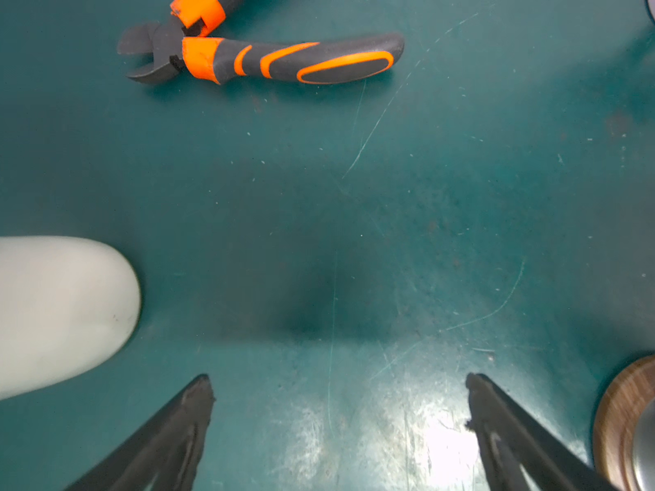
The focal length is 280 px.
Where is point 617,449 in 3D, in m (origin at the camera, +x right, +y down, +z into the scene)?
(0.149, 0.098, 0.136)

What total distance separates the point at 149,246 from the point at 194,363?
0.212 ft

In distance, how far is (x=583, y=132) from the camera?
0.156 m

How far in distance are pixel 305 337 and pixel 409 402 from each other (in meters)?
0.064

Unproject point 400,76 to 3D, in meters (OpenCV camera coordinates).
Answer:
(0.044, -0.095, 0.161)

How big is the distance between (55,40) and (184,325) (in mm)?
177

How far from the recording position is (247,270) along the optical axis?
155mm

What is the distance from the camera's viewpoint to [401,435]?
146 millimetres

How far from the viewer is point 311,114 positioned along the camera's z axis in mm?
161

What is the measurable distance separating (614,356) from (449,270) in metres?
0.101

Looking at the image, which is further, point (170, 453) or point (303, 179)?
point (303, 179)

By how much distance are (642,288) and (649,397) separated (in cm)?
5.4

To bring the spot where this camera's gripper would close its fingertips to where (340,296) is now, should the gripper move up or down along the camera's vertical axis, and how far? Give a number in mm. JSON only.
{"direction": "up", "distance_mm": 23}

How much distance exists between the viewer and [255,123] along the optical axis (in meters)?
0.161

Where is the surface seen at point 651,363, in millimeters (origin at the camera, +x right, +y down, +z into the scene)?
(172, 58, 139)

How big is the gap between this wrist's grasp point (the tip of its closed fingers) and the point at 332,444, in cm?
7.1

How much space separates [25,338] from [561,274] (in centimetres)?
24.5

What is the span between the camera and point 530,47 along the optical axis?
0.527 ft

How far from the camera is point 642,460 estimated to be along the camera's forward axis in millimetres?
133

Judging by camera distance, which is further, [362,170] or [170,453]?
[362,170]

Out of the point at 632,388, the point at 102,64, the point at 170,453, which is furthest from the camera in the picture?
the point at 102,64

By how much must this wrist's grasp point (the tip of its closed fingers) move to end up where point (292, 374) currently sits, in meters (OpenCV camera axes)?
(-0.022, 0.016, 0.055)

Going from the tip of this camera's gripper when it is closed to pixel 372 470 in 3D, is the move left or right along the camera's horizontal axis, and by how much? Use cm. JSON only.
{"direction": "right", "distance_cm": 2.0}

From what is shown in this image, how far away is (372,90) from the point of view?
161mm

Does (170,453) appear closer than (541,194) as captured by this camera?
Yes

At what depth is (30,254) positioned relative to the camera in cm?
11.2

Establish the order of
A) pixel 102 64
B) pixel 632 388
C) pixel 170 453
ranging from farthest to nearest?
pixel 102 64 → pixel 632 388 → pixel 170 453
